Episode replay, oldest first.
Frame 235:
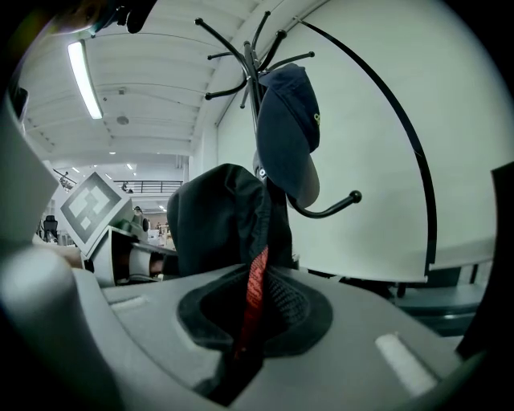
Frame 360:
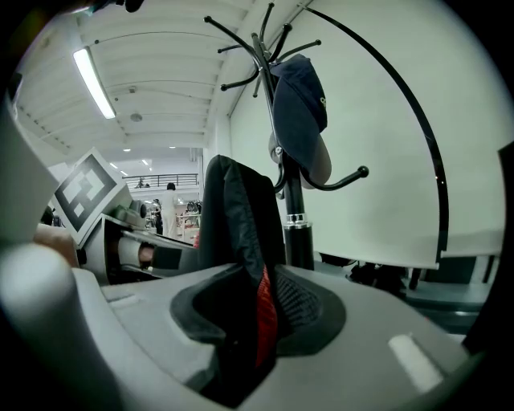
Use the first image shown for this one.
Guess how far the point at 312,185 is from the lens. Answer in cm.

24.1 cm

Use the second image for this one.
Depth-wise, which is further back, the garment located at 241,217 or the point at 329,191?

The point at 329,191

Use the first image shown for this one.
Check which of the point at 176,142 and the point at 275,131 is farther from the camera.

The point at 176,142

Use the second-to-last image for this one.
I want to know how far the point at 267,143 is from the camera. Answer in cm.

11.7 cm

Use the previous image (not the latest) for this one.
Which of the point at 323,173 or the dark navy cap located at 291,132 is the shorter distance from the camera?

The dark navy cap located at 291,132

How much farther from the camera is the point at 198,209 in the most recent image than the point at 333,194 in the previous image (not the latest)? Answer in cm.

263.3 cm

